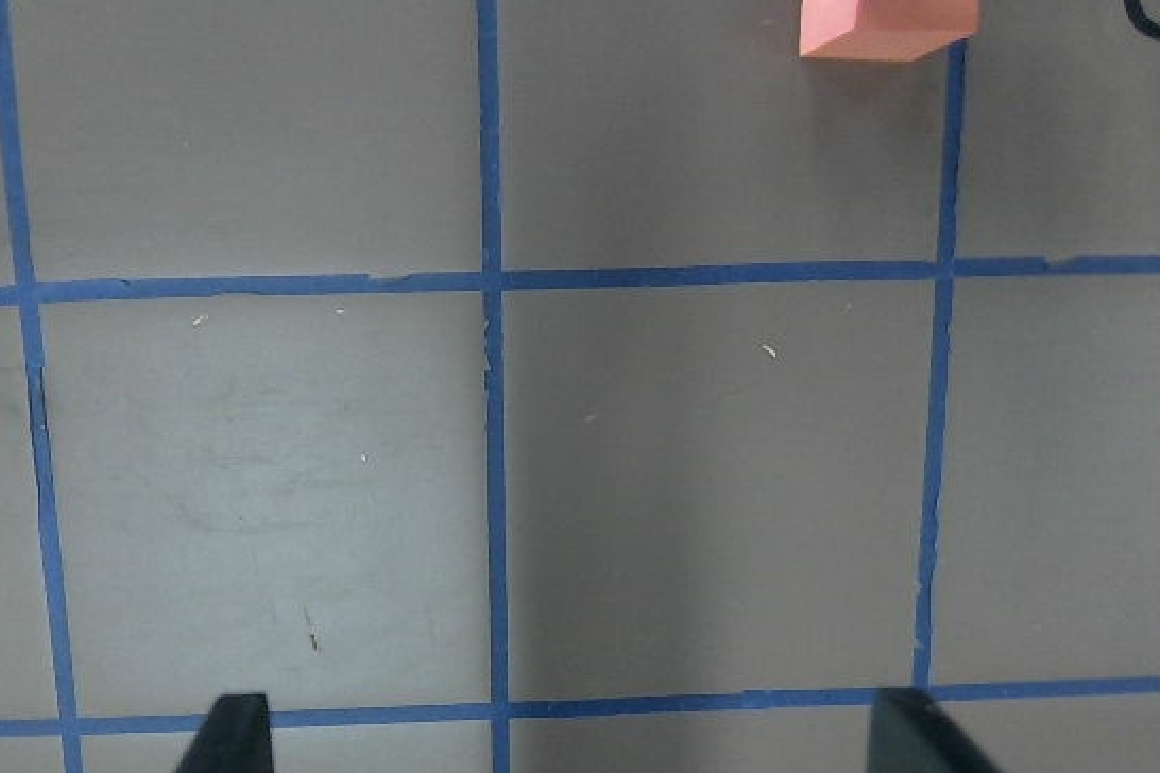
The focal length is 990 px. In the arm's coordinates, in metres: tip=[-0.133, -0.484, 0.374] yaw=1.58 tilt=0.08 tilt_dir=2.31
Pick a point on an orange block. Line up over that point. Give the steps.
Orange block: pixel (884, 11)
Going straight down, the gripper lands at: (495, 429)
Error right in the picture ≈ 0.177 m
Error up in the picture ≈ 0.192 m
Picture right, in the arm's axes = (cos(yaw), sin(yaw)) = (cos(1.58), sin(1.58)) = (-0.009, 1.000)
Picture up, in the arm's axes = (-sin(yaw), cos(yaw)) = (-1.000, -0.009)
Move = error right × picture right + error up × picture up = 0.177 × (-0.009, 1.000) + 0.192 × (-1.000, -0.009) = (-0.194, 0.175) m
Goal = tip + move = (-0.133, -0.484) + (-0.194, 0.175) = (-0.327, -0.309) m
Length of the move = √((-0.194)² + 0.175²) = 0.261 m
Already lined up (within 0.02 m)? 0.261 ≥ 0.02, so no
